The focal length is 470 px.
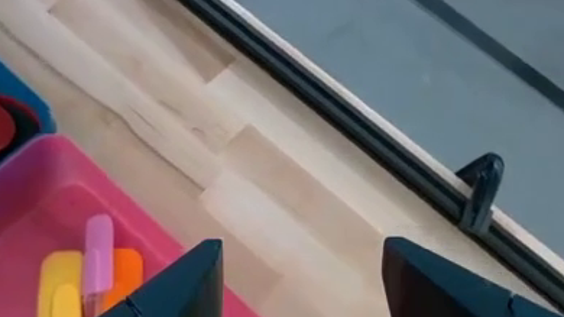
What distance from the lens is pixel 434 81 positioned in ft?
5.122

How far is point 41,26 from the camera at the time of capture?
0.437 metres

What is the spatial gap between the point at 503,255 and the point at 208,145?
0.909 ft

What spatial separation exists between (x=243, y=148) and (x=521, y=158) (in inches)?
52.43

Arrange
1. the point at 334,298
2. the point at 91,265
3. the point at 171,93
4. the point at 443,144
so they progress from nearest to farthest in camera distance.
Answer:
the point at 91,265
the point at 334,298
the point at 171,93
the point at 443,144

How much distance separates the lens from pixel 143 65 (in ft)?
1.439

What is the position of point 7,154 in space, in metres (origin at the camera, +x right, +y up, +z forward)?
(-0.213, 0.003, 0.359)

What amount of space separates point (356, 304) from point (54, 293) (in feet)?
0.777

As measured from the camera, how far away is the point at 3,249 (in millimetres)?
354

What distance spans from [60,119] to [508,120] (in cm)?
147.5

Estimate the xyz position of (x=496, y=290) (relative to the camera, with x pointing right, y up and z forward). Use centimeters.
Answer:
(3.6, -2.2, 7.9)

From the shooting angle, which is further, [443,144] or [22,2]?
[443,144]

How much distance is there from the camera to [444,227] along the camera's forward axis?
16.74 inches

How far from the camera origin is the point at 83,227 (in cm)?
37.0

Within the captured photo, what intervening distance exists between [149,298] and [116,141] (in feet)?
1.171

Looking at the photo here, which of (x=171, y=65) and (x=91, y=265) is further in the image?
(x=171, y=65)

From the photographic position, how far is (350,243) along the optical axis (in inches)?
15.96

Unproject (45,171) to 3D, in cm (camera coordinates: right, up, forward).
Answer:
(-18.2, -1.0, 35.6)

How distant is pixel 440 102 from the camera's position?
60.26 inches

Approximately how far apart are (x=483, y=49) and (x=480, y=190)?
1.406 metres

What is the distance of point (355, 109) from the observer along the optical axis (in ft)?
1.450

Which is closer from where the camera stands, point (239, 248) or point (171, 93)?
point (239, 248)

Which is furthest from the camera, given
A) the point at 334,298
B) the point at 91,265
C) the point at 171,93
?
the point at 171,93
